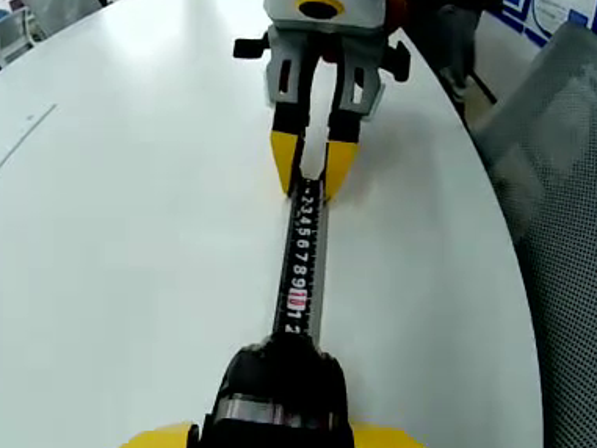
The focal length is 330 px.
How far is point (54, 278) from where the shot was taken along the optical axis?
0.203 meters

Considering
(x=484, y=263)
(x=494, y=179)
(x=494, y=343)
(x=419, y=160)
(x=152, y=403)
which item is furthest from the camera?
(x=494, y=179)

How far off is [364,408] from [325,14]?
0.772ft

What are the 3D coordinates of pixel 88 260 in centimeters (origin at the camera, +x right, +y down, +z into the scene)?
(-15.9, 2.4, 21.5)

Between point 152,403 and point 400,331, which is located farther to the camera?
point 400,331

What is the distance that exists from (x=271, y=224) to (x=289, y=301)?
67mm

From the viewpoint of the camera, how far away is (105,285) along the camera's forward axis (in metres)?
0.202

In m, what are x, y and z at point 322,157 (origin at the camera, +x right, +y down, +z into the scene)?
(0.021, -0.060, 0.292)

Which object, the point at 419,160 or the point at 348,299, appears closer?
the point at 348,299

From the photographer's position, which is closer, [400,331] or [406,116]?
[400,331]

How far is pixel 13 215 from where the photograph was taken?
0.245 meters

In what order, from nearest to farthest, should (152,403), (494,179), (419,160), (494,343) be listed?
(152,403) < (494,343) < (419,160) < (494,179)

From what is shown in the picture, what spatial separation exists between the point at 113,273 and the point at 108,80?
38.2cm

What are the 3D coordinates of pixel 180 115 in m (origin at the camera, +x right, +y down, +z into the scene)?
(-0.129, -0.124, 0.341)

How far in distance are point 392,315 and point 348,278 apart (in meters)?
0.038

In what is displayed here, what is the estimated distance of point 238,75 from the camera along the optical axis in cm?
40.6

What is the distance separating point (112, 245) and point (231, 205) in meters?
0.098

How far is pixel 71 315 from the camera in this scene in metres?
0.185

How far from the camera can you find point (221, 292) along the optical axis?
0.204 metres

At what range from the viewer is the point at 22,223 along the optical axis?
239 millimetres

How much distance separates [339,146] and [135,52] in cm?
50.7

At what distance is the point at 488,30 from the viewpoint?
5.591 ft

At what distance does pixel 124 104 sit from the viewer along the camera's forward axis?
36.9cm
